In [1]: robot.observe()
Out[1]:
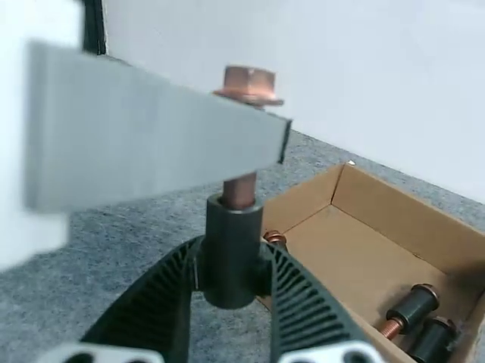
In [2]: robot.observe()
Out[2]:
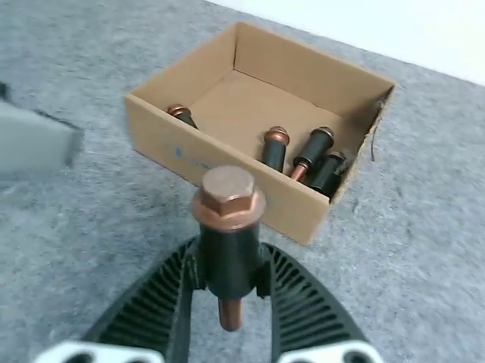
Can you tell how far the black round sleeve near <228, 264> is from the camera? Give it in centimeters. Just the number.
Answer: 10.4
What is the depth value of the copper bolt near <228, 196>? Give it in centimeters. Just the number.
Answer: 8.9
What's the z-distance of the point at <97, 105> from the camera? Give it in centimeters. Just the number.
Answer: 30.6
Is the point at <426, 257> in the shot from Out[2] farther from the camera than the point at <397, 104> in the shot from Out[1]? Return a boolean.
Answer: false
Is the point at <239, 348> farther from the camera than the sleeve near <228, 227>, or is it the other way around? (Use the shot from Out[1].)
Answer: point at <239, 348>
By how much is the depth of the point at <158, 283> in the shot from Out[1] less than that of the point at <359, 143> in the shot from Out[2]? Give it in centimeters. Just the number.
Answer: 21.1
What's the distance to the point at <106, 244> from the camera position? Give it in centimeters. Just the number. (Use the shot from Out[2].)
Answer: 21.8
